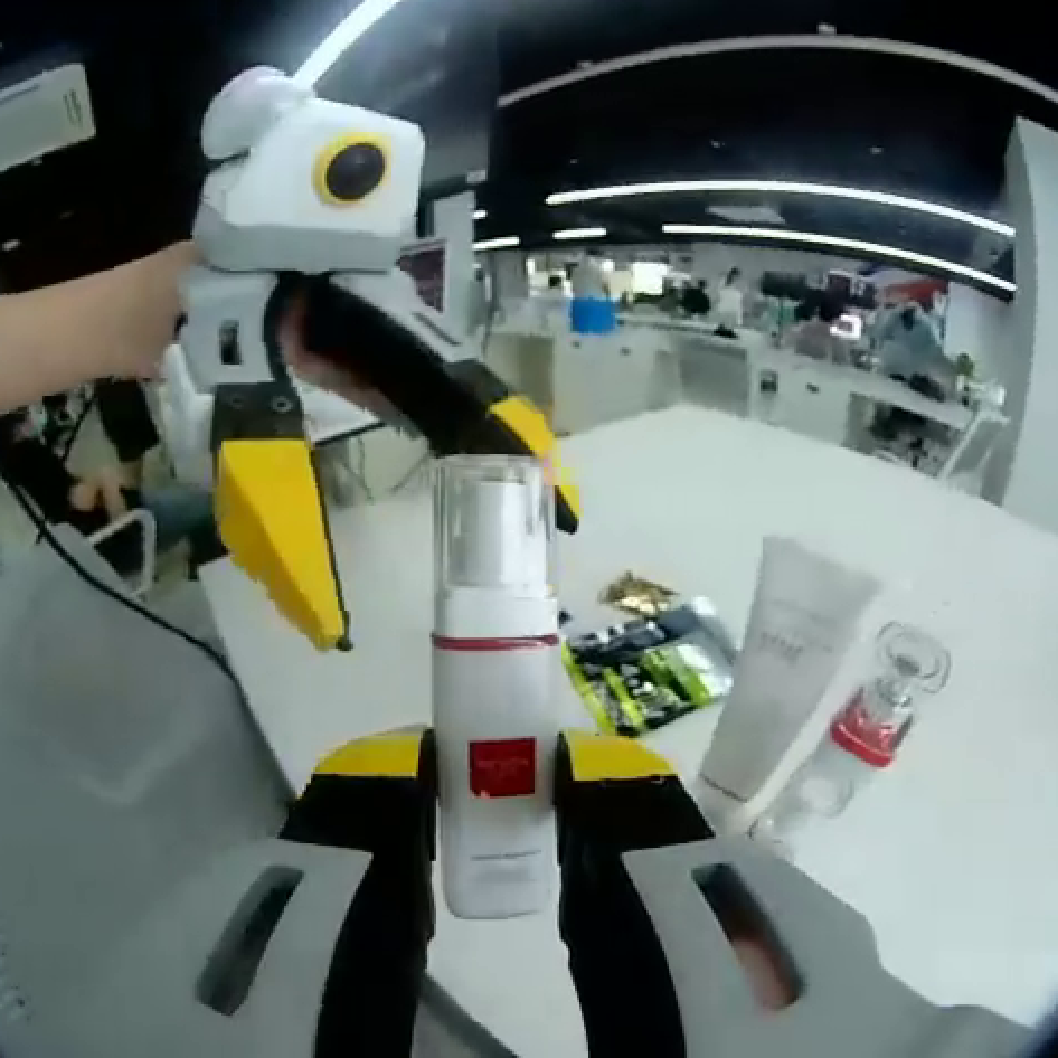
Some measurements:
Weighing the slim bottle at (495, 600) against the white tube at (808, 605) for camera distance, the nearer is the slim bottle.
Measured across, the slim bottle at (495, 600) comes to three centimetres.
